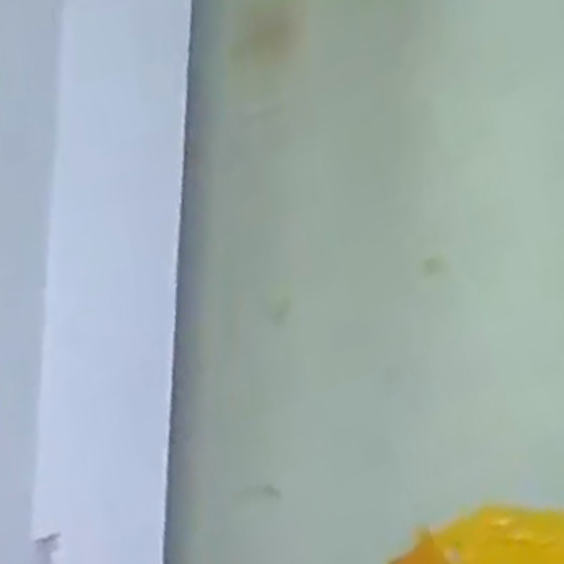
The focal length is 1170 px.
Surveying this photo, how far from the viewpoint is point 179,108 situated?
1260mm

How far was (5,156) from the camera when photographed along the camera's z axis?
99.4 centimetres

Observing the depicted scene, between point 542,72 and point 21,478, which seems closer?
point 21,478

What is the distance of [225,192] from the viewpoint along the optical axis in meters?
1.508

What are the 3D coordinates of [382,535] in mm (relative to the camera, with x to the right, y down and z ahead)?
(128, 321, 1510)

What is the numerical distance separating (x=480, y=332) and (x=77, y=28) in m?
0.644

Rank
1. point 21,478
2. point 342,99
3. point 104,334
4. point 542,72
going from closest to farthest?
1. point 21,478
2. point 104,334
3. point 542,72
4. point 342,99

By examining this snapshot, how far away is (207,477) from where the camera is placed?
5.045 ft

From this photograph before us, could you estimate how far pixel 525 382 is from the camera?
55.78 inches

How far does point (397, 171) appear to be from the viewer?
1453 mm

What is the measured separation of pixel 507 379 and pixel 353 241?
25.7cm

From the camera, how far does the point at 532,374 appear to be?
1410 millimetres

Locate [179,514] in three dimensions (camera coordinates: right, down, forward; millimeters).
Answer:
(-132, 299, 1538)

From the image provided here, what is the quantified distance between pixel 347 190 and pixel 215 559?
50.4 cm

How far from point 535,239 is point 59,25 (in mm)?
626

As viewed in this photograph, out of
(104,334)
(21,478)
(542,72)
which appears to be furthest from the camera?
(542,72)

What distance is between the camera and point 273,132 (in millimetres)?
1492

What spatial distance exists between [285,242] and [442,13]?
35.3 cm

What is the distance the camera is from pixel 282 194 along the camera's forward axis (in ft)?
4.920

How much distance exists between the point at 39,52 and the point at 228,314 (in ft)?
1.883

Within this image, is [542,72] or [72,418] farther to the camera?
[542,72]

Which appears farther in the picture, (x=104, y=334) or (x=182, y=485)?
(x=182, y=485)

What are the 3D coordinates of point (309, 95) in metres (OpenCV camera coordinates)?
(0.035, -0.237, 1.473)
